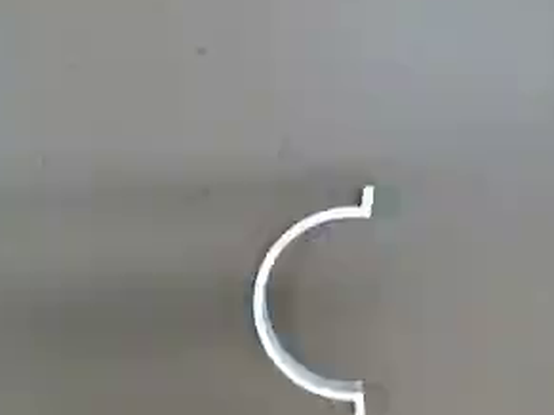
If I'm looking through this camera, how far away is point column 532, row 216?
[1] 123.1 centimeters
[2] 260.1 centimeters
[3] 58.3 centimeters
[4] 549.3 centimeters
[3]
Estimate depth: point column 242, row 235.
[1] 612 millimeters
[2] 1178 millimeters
[1]
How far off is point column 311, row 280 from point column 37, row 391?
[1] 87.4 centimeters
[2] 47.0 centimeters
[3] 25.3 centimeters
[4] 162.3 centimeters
[3]
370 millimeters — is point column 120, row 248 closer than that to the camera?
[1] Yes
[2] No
[2]
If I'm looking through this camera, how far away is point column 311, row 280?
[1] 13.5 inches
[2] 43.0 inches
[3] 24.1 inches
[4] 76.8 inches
[3]
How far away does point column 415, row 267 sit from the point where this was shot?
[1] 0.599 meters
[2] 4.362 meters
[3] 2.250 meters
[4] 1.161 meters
[1]
